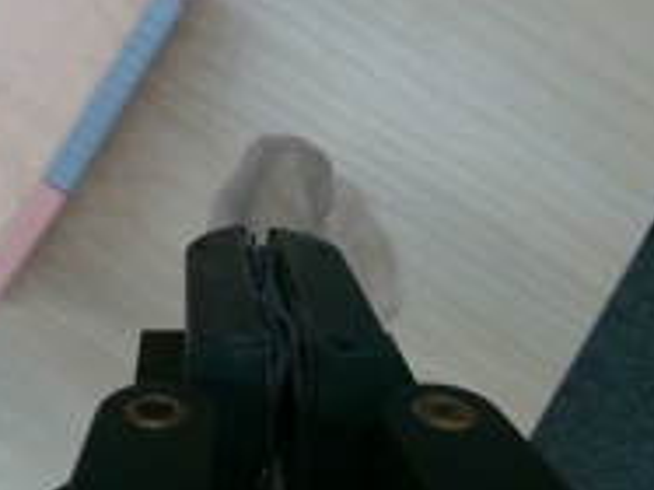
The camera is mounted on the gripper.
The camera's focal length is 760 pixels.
<question>Checking: how far is the spot at pixel <1, 12> from my camera right now?
1) 117.1 cm
2) 60.7 cm
3) 16.3 cm
4) 31.4 cm</question>
<answer>4) 31.4 cm</answer>
<question>Checking: how far is the spot at pixel <225, 362> from my camera right now?
1) 4.6 cm
2) 1.5 cm
3) 8.0 cm
4) 2.6 cm</question>
<answer>3) 8.0 cm</answer>
<question>Checking: how far is the spot at pixel <596, 5> from my camera right now?
1) 60.8 cm
2) 97.6 cm
3) 37.9 cm
4) 23.6 cm</question>
<answer>3) 37.9 cm</answer>
<question>Checking: how far is the spot at pixel <414, 103> from my camera right now?
1) 35.8 cm
2) 60.4 cm</question>
<answer>1) 35.8 cm</answer>
<question>Checking: how far is the spot at pixel <561, 50> from my camera right now?
1) 22.0 cm
2) 37.4 cm</question>
<answer>2) 37.4 cm</answer>
<question>Checking: how far is the spot at pixel <463, 159> from my camera right now?
1) 25.4 cm
2) 36.2 cm
3) 51.7 cm</question>
<answer>2) 36.2 cm</answer>
<question>what is distance of the spot at pixel <75, 372> to the camera
1) 87.3 cm
2) 144.1 cm
3) 32.0 cm
4) 52.9 cm</question>
<answer>3) 32.0 cm</answer>
